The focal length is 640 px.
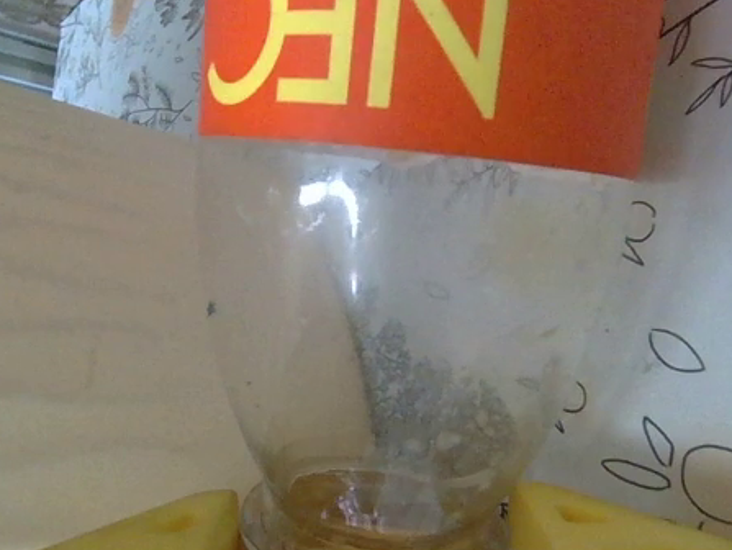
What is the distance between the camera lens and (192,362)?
4.70 inches

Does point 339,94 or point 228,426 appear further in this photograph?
point 228,426

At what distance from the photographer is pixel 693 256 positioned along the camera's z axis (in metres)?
0.086

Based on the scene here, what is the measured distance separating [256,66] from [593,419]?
6.9cm

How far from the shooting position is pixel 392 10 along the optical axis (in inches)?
2.32

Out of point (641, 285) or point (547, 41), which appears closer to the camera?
point (547, 41)

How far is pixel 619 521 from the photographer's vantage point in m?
0.077

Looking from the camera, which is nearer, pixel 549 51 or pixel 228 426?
pixel 549 51

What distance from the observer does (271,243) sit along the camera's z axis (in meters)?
0.069

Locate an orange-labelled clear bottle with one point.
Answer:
(436,130)

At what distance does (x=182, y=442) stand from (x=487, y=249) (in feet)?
0.237

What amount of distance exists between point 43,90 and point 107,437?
1.510 feet

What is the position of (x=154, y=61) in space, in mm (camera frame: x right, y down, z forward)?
(-91, -92, 273)

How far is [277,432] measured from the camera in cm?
7.6

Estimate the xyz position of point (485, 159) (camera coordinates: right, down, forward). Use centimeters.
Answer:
(1.1, -1.1, 6.1)

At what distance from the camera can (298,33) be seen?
0.205ft

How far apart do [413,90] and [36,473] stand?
0.080m

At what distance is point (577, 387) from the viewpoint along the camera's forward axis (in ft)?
0.322
